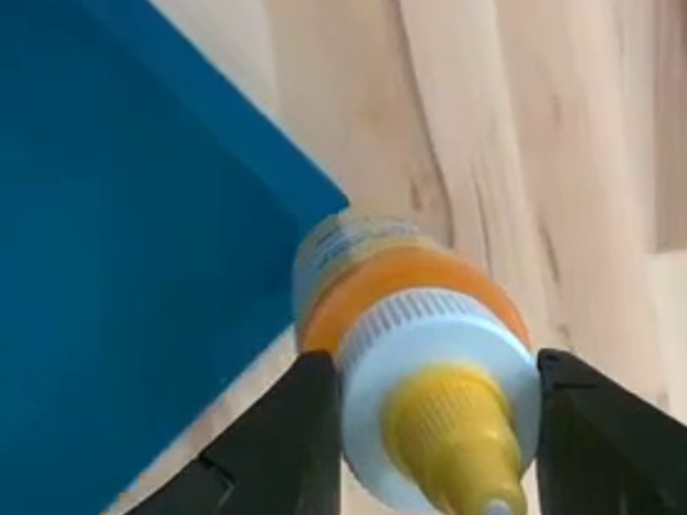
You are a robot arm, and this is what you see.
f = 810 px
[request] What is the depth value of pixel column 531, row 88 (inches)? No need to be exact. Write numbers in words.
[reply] twelve inches
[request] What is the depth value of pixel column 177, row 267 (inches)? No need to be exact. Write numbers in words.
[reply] twelve inches
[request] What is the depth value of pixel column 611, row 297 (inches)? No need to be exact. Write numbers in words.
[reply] twelve inches
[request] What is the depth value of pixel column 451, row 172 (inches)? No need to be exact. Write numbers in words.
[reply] twelve inches
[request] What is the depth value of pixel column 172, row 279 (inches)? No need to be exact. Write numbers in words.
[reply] twelve inches
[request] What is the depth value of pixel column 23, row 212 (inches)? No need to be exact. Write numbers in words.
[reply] twelve inches
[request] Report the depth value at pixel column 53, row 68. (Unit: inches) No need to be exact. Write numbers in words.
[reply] twelve inches
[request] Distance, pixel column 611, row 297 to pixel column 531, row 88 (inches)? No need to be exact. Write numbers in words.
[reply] three inches
